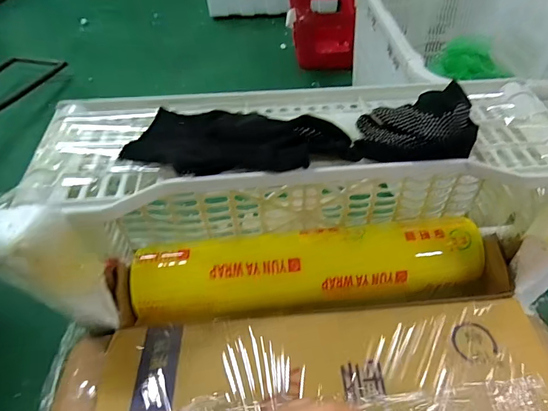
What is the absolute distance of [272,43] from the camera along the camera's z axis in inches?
61.55

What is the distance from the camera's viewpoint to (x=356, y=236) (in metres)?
0.458

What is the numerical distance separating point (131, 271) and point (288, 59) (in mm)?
1219

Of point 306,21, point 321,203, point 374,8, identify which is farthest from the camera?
point 306,21

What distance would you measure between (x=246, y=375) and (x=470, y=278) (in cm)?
28.3

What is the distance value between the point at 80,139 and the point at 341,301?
0.326m

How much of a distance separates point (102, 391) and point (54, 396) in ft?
0.212

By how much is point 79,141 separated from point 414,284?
1.281ft

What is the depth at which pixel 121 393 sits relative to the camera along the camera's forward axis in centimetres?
35.0

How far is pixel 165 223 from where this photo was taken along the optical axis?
0.518 metres

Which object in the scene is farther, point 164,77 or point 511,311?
point 164,77

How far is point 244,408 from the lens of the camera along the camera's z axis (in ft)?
1.092

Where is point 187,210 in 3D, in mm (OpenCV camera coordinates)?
(-111, 7, 499)

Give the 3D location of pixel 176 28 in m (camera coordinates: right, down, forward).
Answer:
(-0.444, -0.817, 1.790)

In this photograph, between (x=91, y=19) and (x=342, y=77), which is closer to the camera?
(x=342, y=77)

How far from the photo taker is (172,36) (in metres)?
1.732

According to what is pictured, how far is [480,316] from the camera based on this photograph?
1.243 feet

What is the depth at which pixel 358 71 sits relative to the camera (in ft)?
3.586

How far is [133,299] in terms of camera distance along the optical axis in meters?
0.439

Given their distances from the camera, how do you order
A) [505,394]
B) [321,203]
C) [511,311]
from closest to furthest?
[505,394] < [511,311] < [321,203]

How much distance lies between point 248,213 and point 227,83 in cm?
102.7

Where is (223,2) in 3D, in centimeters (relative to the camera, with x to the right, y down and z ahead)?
(-22.6, -92.1, 174.8)
